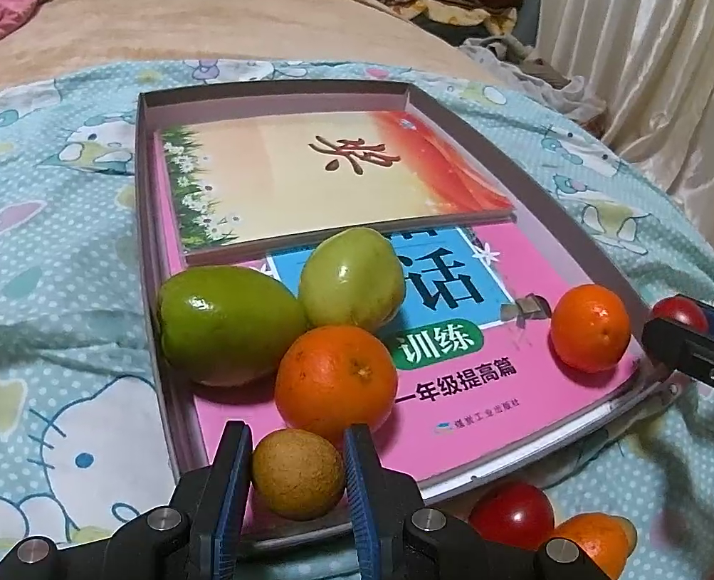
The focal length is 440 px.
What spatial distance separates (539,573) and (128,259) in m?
0.194

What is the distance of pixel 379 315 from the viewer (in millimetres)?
161

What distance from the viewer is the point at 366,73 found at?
419mm

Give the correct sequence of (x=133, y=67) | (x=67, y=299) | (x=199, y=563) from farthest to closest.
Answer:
(x=133, y=67) → (x=67, y=299) → (x=199, y=563)

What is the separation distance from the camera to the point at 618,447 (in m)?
0.177

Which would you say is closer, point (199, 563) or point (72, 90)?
point (199, 563)

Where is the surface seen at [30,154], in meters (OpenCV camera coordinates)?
(-0.218, -0.099, 0.230)

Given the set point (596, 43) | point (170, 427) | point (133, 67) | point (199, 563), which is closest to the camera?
point (199, 563)

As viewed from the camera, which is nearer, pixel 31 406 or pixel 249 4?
pixel 31 406

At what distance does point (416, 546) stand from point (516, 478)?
8.7cm

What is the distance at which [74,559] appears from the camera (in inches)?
2.32

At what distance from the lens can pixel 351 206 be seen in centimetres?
23.3

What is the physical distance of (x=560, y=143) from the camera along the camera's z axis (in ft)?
1.348

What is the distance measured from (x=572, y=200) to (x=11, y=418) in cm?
35.9

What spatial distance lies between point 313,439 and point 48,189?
0.215 metres

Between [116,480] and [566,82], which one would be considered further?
[566,82]

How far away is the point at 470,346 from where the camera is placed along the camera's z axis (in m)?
0.191

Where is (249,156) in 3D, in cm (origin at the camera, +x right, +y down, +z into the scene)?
(-6.4, -8.2, 25.4)

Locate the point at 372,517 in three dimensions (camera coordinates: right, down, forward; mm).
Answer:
(4, 45, 80)

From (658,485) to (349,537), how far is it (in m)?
0.161

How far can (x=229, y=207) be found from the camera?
215mm

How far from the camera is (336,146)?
277 mm

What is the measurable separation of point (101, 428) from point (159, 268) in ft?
0.239
